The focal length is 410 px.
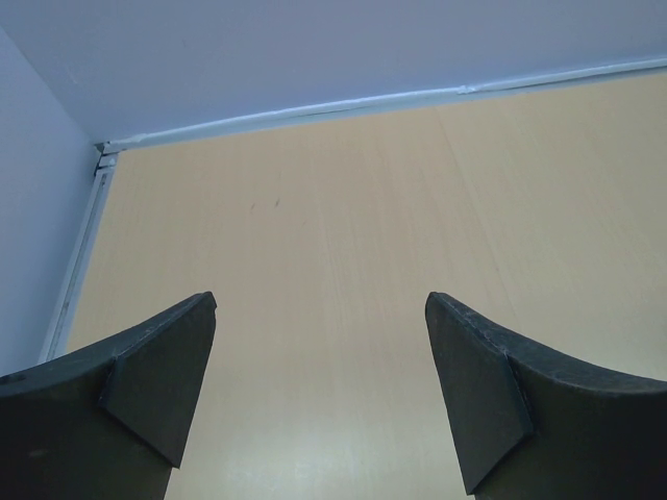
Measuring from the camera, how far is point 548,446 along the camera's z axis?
68mm

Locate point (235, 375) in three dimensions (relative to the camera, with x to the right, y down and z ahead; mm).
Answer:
(-106, 125, 425)

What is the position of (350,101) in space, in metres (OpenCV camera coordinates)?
(0.023, -0.249, 0.656)

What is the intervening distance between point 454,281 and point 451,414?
350 millimetres

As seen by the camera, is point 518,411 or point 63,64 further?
point 63,64

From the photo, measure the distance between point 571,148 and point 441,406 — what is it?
40.4cm

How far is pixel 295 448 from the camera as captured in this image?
38.1 cm

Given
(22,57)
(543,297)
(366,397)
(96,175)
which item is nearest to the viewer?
(366,397)

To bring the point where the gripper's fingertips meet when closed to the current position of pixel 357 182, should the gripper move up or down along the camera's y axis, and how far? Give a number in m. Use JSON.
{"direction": "up", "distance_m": 0.116}

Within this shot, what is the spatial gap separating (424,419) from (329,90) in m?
0.499

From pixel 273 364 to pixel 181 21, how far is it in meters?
0.460

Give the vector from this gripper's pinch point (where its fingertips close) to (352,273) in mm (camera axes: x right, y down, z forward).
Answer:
(25, 4, 330)

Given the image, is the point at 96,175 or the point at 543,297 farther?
the point at 96,175

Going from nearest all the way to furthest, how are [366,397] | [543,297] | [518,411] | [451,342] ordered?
[518,411] → [451,342] → [366,397] → [543,297]

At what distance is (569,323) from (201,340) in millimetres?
407

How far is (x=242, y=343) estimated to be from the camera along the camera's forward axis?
44.4 centimetres

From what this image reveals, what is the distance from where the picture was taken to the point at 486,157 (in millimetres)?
562

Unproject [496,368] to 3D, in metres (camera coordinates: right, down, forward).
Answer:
(0.035, 0.025, 0.089)

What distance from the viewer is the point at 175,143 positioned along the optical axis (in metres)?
0.646

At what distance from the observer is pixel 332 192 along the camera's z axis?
1.813 feet

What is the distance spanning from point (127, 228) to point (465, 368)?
0.549 m

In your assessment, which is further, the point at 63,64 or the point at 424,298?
the point at 63,64

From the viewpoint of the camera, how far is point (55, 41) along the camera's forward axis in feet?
1.775

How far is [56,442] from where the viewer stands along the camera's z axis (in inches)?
2.64

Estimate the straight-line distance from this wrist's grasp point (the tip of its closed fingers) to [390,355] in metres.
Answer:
0.291

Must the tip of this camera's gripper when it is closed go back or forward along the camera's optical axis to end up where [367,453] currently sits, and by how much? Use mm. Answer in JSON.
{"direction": "forward", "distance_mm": 223}

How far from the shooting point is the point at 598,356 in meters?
0.399
